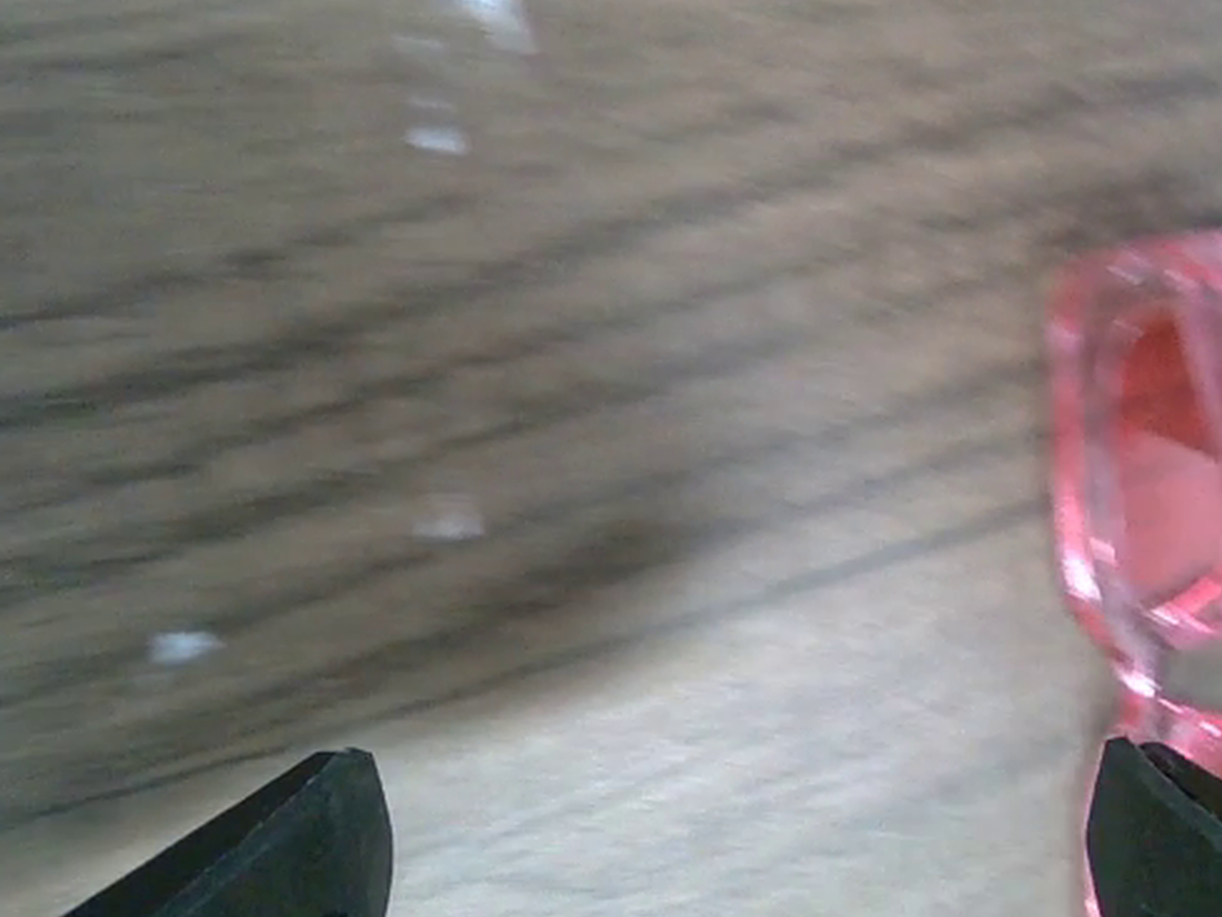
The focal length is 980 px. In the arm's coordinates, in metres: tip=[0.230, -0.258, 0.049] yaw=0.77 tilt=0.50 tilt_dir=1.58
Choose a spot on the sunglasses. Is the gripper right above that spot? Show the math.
Sunglasses: pixel (1188, 468)
Where the gripper would land: (632, 680)
Error right in the picture ≈ 0.098 m
Error up in the picture ≈ 0.025 m
Picture right, in the arm's axes = (cos(yaw), sin(yaw)) = (cos(0.77), sin(0.77)) = (0.718, 0.696)
Picture up, in the arm's axes = (-sin(yaw), cos(yaw)) = (-0.696, 0.718)
Move = error right * picture right + error up * picture up = 0.098 * (0.718, 0.696) + 0.025 * (-0.696, 0.718) = (0.053, 0.086) m
New position = tip + move = (0.230, -0.258) + (0.053, 0.086) = (0.283, -0.172) m
Length of the move = sqrt(0.053^2 + 0.086^2) = 0.101 m
Lined up (within 0.02 m)? 0.101 >= 0.02, so no
